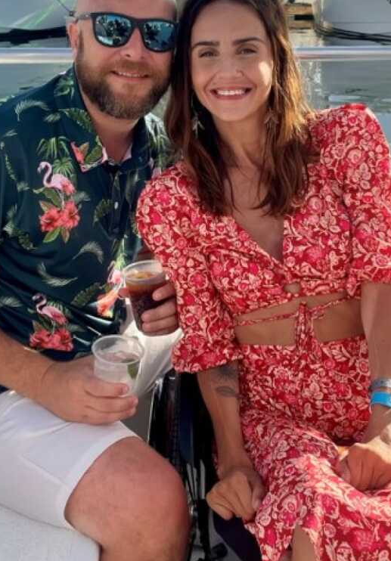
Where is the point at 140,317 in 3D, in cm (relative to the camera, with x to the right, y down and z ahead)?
(-12, 8, 177)

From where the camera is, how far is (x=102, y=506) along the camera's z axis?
149cm

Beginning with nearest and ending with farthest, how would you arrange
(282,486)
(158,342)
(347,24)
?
1. (282,486)
2. (158,342)
3. (347,24)

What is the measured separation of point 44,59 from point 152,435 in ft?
3.67

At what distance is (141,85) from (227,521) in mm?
917

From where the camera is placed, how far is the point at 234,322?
175 cm

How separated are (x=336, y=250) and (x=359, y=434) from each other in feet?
1.28

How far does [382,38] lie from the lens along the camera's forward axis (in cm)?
1748

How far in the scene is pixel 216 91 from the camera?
1.71 metres

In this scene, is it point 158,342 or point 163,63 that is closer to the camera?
point 163,63

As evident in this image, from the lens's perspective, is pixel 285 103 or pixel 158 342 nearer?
pixel 285 103

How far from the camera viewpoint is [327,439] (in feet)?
5.28

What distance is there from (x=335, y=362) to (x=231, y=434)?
0.27 meters

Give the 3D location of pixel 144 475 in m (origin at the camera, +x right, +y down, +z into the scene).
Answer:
(-0.09, 0.36, 1.51)

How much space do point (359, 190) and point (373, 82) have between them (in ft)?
44.9

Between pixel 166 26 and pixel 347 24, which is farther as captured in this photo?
pixel 347 24

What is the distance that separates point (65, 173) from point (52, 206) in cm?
7

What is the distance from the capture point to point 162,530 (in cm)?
148

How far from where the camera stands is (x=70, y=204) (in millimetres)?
1705

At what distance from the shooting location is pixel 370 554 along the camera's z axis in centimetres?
128

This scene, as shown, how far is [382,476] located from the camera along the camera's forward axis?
1469 mm

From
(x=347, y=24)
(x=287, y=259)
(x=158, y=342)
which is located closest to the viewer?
(x=287, y=259)

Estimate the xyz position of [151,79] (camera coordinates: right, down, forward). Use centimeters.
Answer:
(-10, -44, 177)
